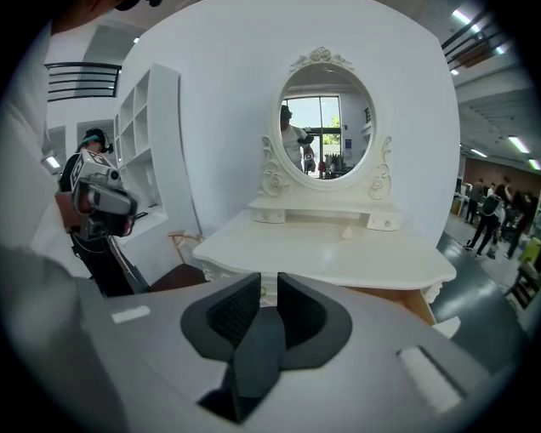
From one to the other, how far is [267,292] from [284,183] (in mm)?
483

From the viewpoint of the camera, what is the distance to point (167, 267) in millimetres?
772

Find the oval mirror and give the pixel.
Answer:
[327,126]

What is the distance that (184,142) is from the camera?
766 millimetres

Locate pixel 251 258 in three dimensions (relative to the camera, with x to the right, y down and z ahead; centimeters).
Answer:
(-6.4, 14.0, 41.8)

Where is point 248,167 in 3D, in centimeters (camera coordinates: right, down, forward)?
(-12.4, -28.2, 69.8)

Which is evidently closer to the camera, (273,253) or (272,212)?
(273,253)

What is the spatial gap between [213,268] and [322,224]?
0.492m

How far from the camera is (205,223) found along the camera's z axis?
1.010 m

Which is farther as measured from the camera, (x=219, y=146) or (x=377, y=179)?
(x=219, y=146)

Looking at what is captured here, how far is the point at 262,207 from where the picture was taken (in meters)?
0.582

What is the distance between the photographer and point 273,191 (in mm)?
660

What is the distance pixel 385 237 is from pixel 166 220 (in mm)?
1273

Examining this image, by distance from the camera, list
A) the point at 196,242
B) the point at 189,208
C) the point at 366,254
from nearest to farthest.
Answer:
the point at 366,254
the point at 196,242
the point at 189,208

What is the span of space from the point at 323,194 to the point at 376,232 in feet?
0.975

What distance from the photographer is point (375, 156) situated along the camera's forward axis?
1.448 ft

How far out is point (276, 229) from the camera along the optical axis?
1.883 ft

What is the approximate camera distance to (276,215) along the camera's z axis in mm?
581
